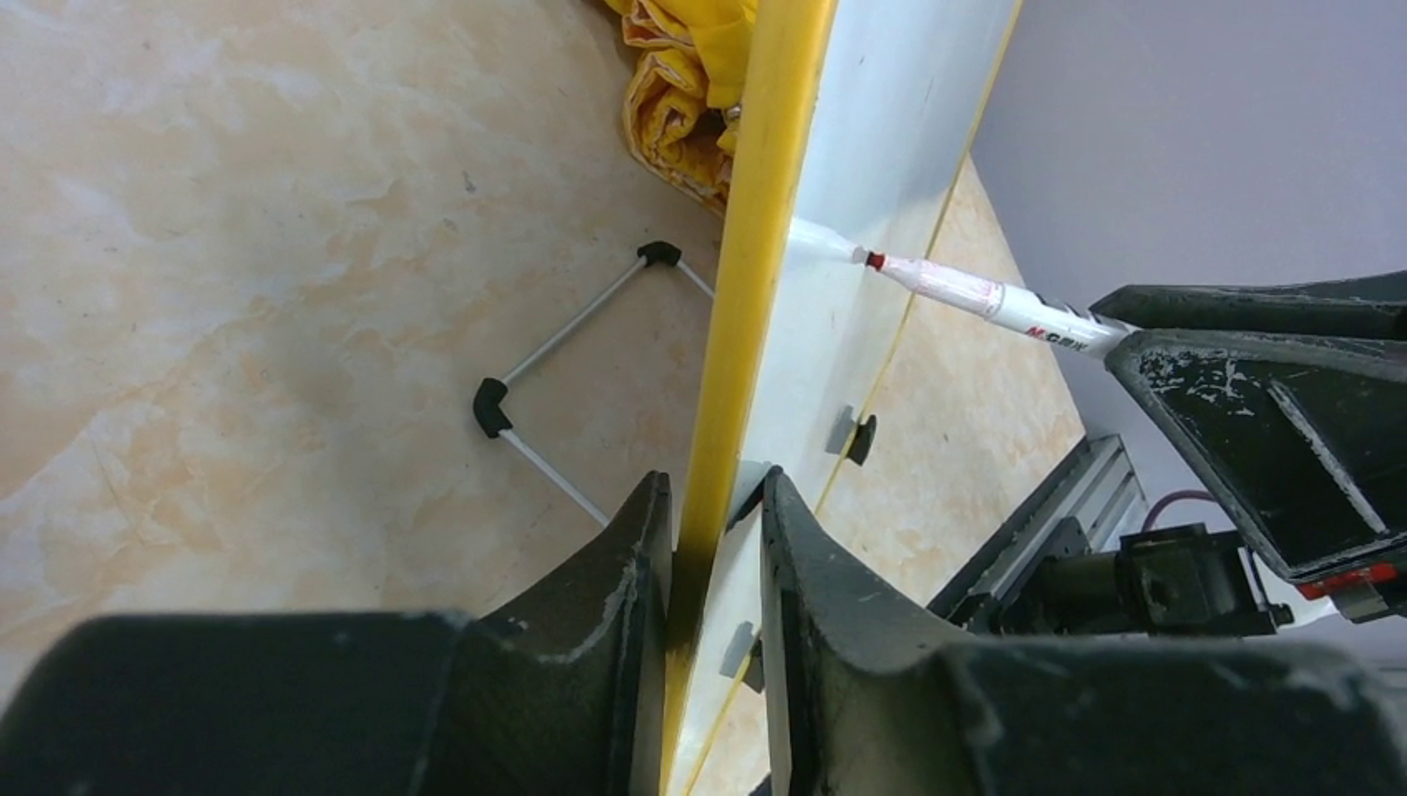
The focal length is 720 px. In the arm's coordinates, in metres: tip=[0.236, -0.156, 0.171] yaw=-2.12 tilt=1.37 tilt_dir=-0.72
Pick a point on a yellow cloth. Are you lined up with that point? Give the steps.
Yellow cloth: pixel (691, 33)
Spot straight below the gripper: (439, 595)
Error right in the image ≈ 0.061 m
Error up in the image ≈ 0.282 m
Image right, in the arm's axes = (cos(yaw), sin(yaw)) = (cos(-2.12), sin(-2.12)) = (-0.522, -0.853)
Image up, in the arm's axes = (-sin(yaw), cos(yaw)) = (0.853, -0.522)
Move = error right × image right + error up × image up = 0.061 × (-0.522, -0.853) + 0.282 × (0.853, -0.522) = (0.209, -0.199) m
Target = tip + move = (0.236, -0.156) + (0.209, -0.199) = (0.445, -0.355) m
Length of the move = √(0.209² + (-0.199)²) = 0.289 m
Lined up (within 0.02 m)? 0.289 ≥ 0.02, so no
